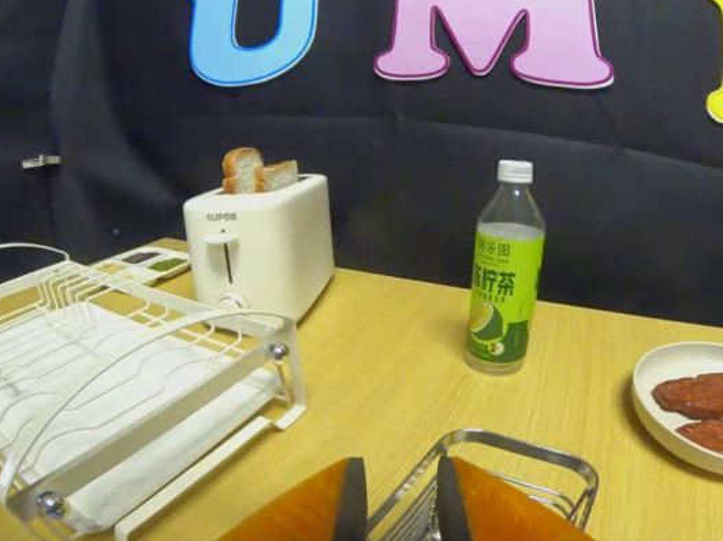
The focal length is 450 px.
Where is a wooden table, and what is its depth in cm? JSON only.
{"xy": [395, 375], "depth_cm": 40.0}
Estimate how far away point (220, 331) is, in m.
0.454
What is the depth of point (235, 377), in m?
0.272
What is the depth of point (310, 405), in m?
0.355
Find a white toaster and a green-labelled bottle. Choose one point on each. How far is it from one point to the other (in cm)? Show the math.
White toaster: pixel (260, 245), depth: about 41.0 cm
Green-labelled bottle: pixel (506, 272), depth: about 35.2 cm
Offset in the image plane: about 22.2 cm
Depth offset = 41.0 - 35.2 = 5.8 cm
Distance = sqrt(offset in the image plane^2 + depth offset^2) = sqrt(22.2^2 + 5.8^2) = 22.9 cm
